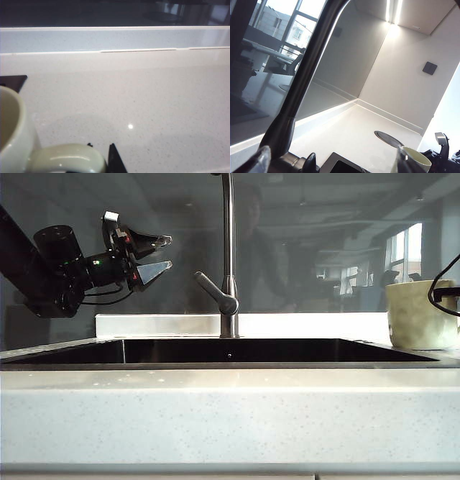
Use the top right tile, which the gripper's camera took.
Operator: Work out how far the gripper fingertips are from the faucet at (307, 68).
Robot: ~14.4 centimeters
